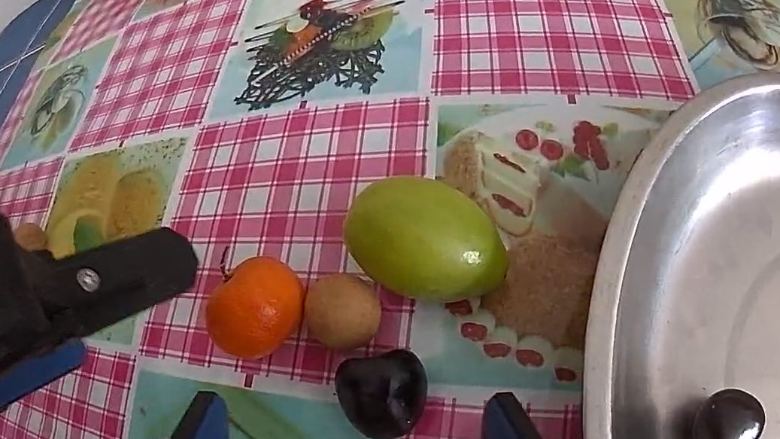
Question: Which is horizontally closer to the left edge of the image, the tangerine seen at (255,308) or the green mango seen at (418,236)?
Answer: The tangerine.

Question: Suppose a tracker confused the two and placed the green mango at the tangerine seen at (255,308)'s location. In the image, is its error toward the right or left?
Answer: Left.

